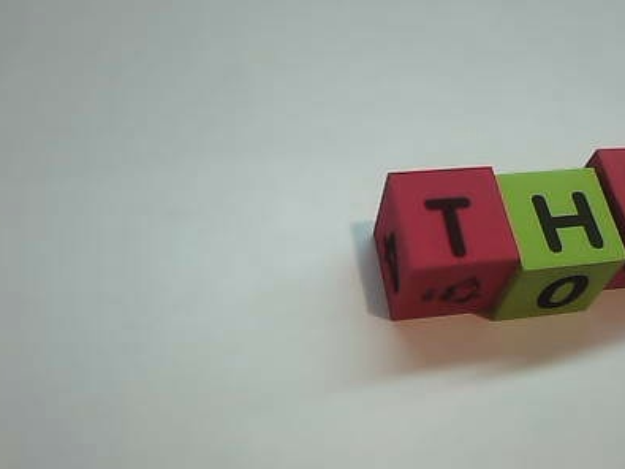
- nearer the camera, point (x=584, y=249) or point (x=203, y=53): point (x=584, y=249)
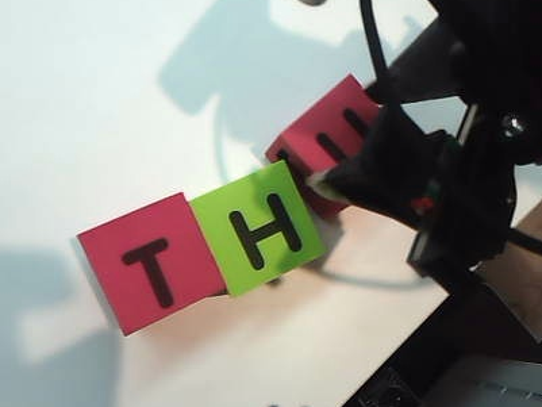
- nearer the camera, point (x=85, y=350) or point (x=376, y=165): point (x=376, y=165)
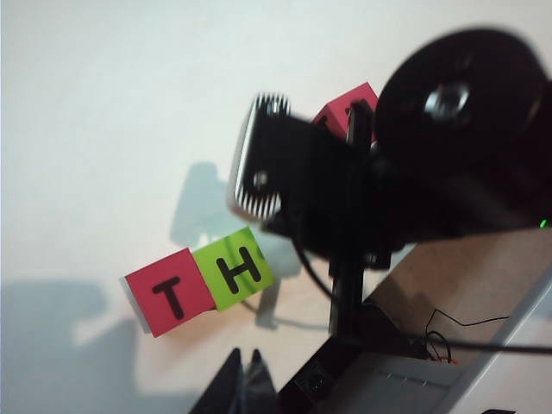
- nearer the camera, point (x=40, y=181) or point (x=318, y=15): point (x=40, y=181)
